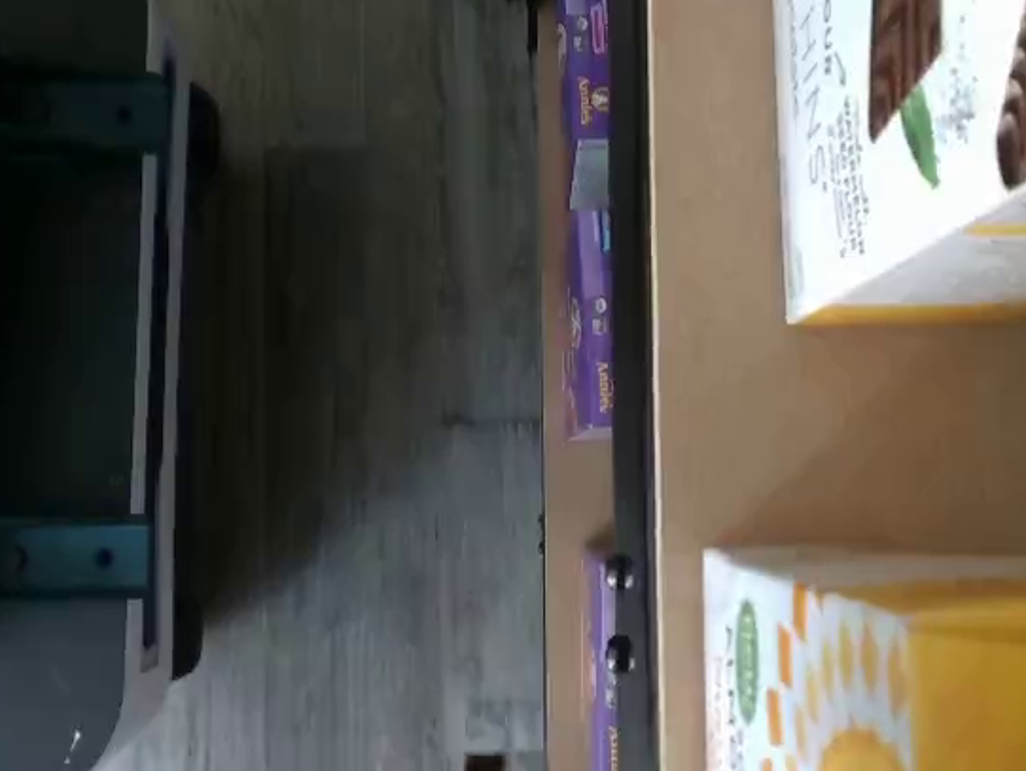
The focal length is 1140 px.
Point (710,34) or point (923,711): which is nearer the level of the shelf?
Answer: point (710,34)
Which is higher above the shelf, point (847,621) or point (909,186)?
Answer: point (847,621)
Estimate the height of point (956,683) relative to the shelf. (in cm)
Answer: 13.6
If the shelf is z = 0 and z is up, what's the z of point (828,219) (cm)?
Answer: 4.1
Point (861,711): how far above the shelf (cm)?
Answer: 11.9
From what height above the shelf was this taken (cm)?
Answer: 24.6
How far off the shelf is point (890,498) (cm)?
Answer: 0.0
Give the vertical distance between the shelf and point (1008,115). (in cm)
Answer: 11.6
